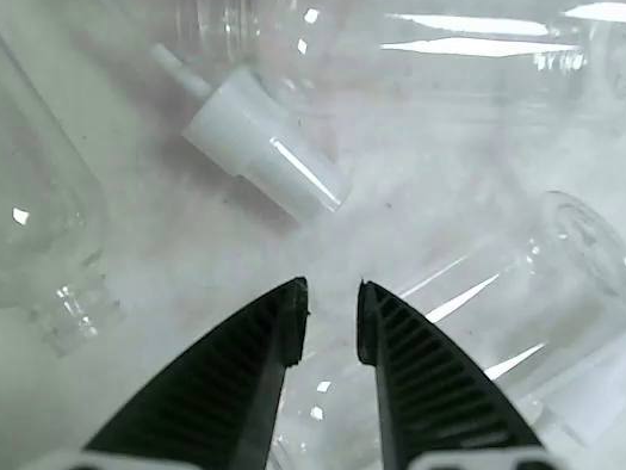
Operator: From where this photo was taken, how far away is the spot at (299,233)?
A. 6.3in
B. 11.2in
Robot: A
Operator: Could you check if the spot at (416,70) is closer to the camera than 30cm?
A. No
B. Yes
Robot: B
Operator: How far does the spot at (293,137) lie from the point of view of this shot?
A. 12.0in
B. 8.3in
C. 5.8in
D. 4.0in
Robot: C
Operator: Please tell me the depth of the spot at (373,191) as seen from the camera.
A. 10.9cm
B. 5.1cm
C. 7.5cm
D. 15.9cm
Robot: D
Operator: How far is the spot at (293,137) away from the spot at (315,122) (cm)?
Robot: 1.4cm
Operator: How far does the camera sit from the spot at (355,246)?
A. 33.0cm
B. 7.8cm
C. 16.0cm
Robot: C
